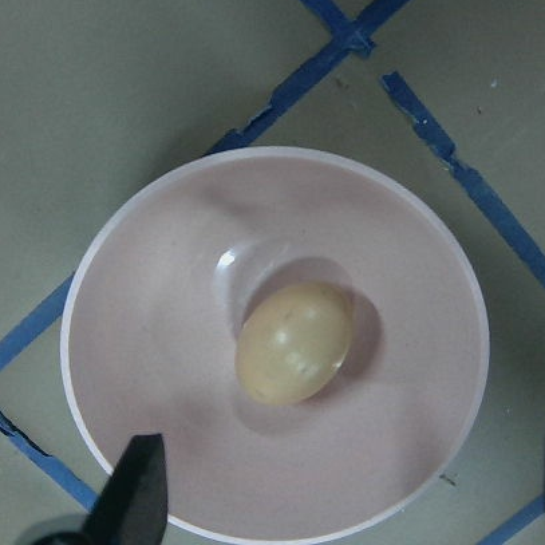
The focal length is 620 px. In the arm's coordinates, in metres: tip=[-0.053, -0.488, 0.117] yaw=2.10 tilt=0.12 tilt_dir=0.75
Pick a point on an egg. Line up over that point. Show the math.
Egg: at (293, 343)
Where the gripper would land: (327, 321)
Offset right in the picture ~ -0.013 m
Offset up in the picture ~ -0.007 m
Picture right, in the arm's axes = (cos(yaw), sin(yaw)) = (cos(2.10), sin(2.10)) = (-0.505, 0.863)
Picture up, in the arm's axes = (-sin(yaw), cos(yaw)) = (-0.863, -0.505)
Move = offset right * picture right + offset up * picture up = -0.013 * (-0.505, 0.863) + (-0.007) * (-0.863, -0.505) = (0.013, -0.008) m
Target = tip + move = (-0.053, -0.488) + (0.013, -0.008) = (-0.040, -0.496) m
Length of the move = sqrt(0.013**2 + (-0.008)**2) = 0.015 m
Lined up already (within 0.02 m)? 0.015 < 0.02, so yes
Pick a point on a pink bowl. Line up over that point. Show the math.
Pink bowl: at (237, 224)
Where the gripper would land: (327, 321)
Offset right in the picture ~ -0.036 m
Offset up in the picture ~ 0.035 m
Picture right, in the arm's axes = (cos(yaw), sin(yaw)) = (cos(2.10), sin(2.10)) = (-0.505, 0.863)
Picture up, in the arm's axes = (-sin(yaw), cos(yaw)) = (-0.863, -0.505)
Move = offset right * picture right + offset up * picture up = -0.036 * (-0.505, 0.863) + 0.035 * (-0.863, -0.505) = (-0.012, -0.049) m
Target = tip + move = (-0.053, -0.488) + (-0.012, -0.049) = (-0.065, -0.537) m
Length of the move = sqrt((-0.012)**2 + (-0.049)**2) = 0.050 m
Lined up already (within 0.02 m)? 0.050 >= 0.02, so no
